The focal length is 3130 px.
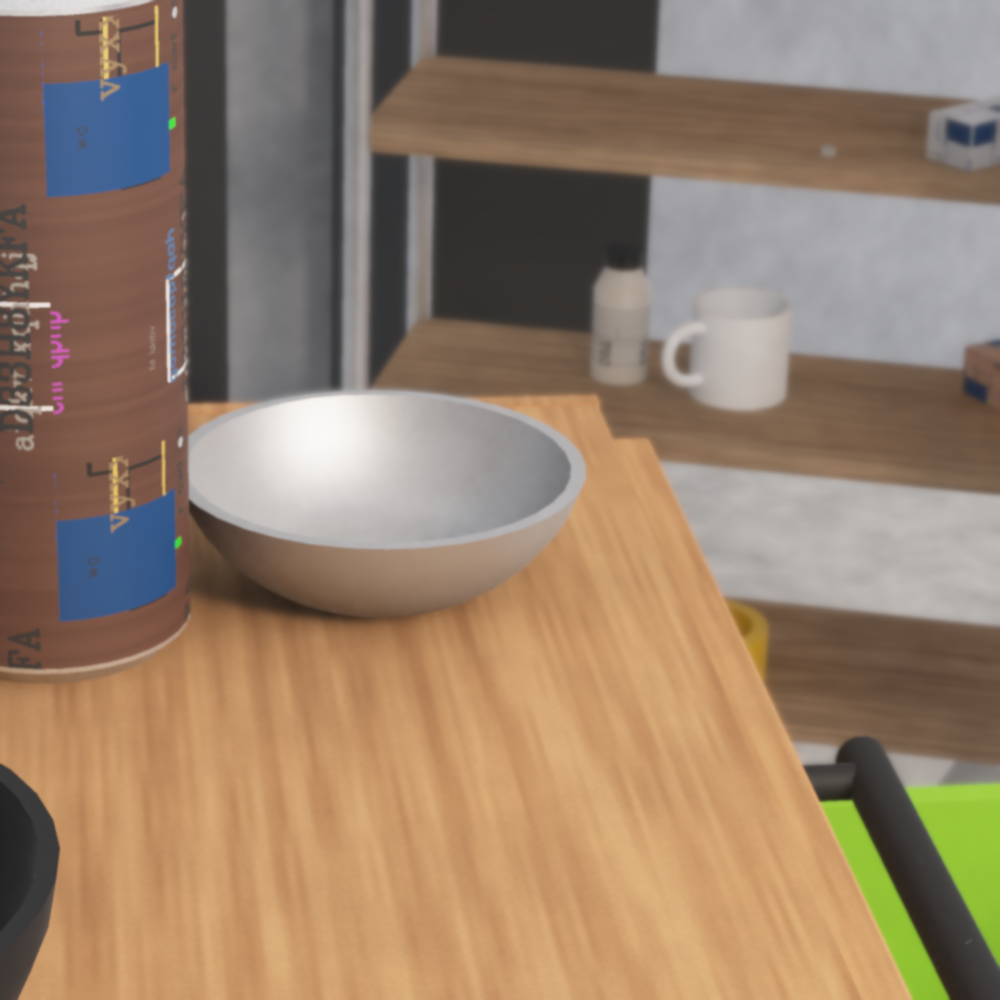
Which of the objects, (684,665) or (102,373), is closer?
(102,373)

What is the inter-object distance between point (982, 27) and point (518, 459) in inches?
124.77

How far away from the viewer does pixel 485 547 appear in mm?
595

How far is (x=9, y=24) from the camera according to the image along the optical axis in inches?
21.04

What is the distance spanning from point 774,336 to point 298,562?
1.895 meters

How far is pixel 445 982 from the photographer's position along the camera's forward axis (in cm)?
49.6

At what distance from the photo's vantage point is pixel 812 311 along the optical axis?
3.723m

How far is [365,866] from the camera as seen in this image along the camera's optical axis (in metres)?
0.529

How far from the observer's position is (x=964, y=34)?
12.155ft

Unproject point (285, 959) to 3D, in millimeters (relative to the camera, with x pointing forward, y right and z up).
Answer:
(501, -34, -73)

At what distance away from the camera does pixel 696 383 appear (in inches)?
97.82

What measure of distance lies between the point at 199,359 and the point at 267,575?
35.35 inches

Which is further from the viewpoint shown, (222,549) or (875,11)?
(875,11)

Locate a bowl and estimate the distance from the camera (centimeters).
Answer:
[380,496], 65.7 centimeters

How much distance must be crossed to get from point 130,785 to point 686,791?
0.098m

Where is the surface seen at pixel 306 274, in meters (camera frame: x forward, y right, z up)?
(3.298, -0.204, 0.237)

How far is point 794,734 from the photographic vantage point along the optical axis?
2.487m

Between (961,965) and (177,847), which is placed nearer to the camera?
(177,847)
